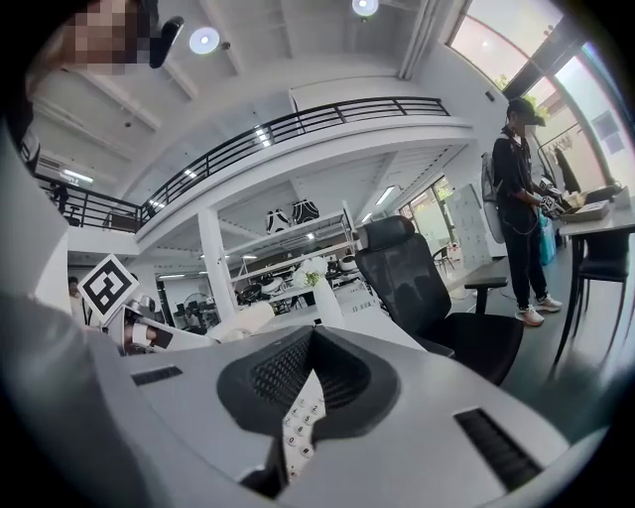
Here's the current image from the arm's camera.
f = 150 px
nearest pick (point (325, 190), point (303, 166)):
point (303, 166)
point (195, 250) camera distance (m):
4.04
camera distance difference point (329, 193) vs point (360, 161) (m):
0.98
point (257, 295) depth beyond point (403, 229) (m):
1.20
